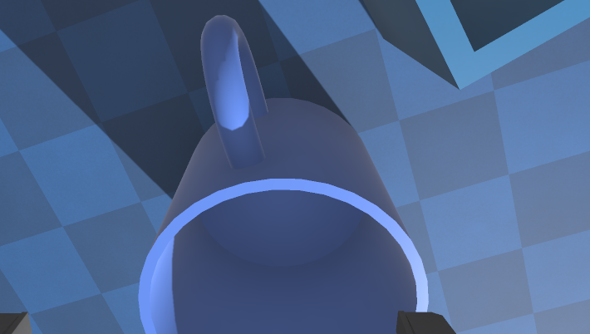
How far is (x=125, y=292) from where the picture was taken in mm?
217

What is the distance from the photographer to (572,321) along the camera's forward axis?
23.2 centimetres

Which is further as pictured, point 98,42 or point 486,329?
point 486,329

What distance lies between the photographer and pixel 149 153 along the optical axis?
0.192 meters

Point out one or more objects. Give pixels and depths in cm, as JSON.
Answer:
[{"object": "mug", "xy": [277, 241], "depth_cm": 20.5}]

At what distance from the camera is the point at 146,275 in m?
0.124

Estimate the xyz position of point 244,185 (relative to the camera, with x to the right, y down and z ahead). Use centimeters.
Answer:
(-1.2, 0.4, 11.5)

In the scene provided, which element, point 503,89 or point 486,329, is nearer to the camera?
point 503,89

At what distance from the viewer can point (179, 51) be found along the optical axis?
17.6 cm

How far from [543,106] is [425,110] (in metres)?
0.045

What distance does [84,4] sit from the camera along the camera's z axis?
168 mm

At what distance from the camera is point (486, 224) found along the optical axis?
21.0 centimetres

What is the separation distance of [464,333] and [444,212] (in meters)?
0.067

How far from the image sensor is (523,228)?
0.211m

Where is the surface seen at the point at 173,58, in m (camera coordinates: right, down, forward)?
(-0.046, -0.041, 0.177)

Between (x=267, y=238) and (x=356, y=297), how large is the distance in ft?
0.159

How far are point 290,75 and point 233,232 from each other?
0.070 metres
